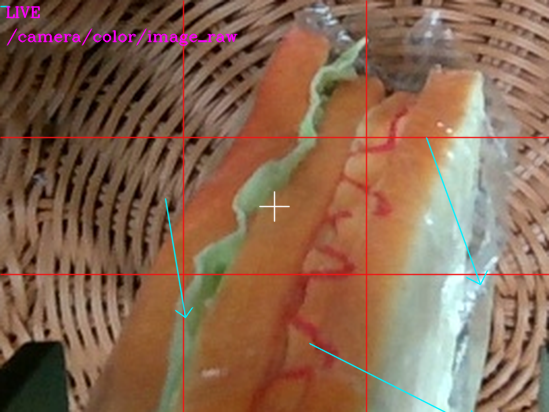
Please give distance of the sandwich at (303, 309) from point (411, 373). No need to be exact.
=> 23 millimeters
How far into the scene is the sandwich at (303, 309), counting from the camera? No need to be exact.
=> 131 millimeters
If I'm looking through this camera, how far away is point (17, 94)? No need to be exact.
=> 214 millimeters
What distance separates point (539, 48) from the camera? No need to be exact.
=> 203 millimeters
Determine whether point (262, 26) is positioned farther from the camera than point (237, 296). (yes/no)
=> yes
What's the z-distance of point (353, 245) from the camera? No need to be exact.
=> 142 millimeters
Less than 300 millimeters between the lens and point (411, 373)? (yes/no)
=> yes
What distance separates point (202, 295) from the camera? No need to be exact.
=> 138 millimeters
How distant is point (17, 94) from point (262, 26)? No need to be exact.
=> 65 millimeters
